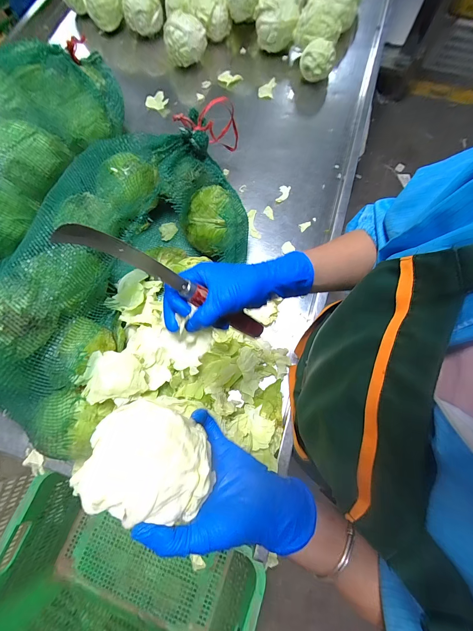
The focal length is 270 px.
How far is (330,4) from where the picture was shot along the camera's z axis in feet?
2.665

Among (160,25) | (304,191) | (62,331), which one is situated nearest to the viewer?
(62,331)

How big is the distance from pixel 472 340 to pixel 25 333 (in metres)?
0.505

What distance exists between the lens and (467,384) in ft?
0.585

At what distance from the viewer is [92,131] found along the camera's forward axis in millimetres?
626

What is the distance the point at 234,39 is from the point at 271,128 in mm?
477

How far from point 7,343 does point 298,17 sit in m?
1.180

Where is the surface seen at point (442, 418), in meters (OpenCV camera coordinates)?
(0.133, 0.067, 0.174)

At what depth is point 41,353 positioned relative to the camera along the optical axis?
0.405 m

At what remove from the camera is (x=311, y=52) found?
0.790 metres

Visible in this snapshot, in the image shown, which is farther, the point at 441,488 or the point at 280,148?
the point at 280,148

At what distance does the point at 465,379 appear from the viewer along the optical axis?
181 mm

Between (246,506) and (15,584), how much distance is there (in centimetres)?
91.5

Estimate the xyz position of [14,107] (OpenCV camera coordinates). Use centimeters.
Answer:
(-43.3, -40.5, 52.5)

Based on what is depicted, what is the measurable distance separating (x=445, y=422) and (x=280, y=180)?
0.675m

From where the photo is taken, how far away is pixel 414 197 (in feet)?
0.922

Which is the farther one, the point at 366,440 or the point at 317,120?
the point at 317,120

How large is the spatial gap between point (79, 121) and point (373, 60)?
97.2 cm

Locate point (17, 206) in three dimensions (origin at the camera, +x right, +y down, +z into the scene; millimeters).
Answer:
(-389, -193, 478)

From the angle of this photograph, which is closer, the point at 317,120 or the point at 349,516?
the point at 349,516

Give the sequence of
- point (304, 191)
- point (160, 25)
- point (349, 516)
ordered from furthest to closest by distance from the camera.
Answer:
point (160, 25) > point (304, 191) > point (349, 516)

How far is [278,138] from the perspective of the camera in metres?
0.743

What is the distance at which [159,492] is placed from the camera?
0.654ft
